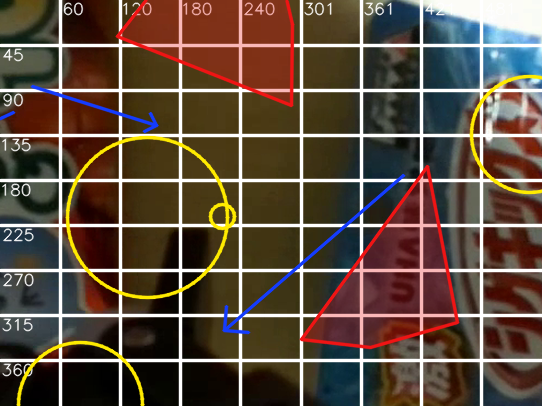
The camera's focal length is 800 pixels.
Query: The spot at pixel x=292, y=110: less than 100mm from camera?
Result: No.
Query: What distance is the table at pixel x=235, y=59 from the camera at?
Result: Estimated at 178mm.
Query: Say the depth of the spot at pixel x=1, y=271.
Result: I'd say 163mm.
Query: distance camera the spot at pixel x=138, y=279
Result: I'd estimate 177mm.
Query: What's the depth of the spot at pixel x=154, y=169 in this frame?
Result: Looks like 177mm.
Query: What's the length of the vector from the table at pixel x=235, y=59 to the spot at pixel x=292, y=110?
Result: I'd say 17mm.
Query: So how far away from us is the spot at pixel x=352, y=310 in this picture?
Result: Close to 169mm.
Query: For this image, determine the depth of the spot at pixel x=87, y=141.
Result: The depth is 162mm.
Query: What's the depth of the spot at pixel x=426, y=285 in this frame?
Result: I'd estimate 165mm.
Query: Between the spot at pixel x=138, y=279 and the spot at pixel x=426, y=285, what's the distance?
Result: The distance is about 62mm.
